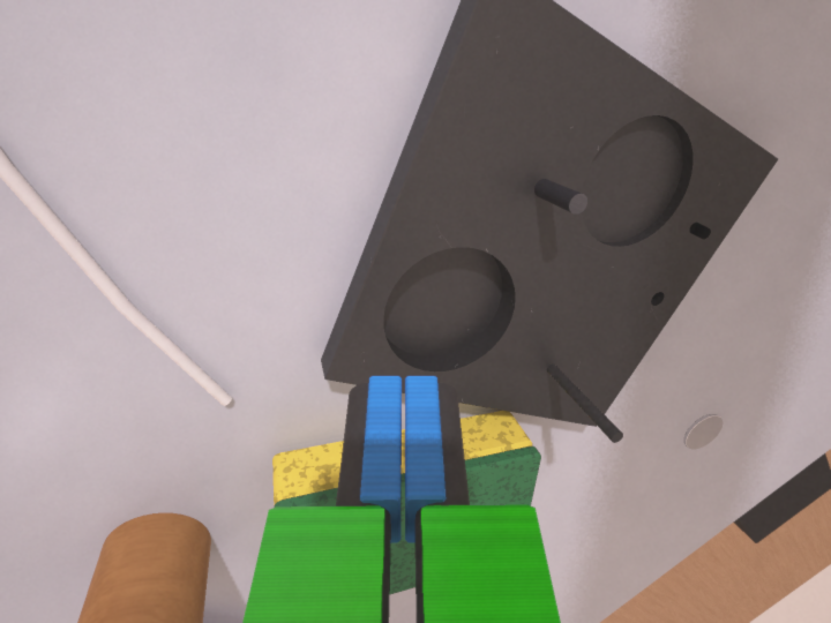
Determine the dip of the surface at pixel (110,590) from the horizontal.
90°
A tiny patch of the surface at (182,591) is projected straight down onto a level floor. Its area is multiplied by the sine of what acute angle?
0°
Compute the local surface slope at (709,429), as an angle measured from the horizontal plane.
0°
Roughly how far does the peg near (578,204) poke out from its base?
0.8 inches
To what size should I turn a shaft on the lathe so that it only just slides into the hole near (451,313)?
1.9 inches
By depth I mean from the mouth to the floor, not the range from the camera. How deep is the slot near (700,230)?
0.3 inches
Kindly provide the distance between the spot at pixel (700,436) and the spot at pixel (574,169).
7.9 inches
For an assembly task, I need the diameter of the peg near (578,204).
0.2 inches
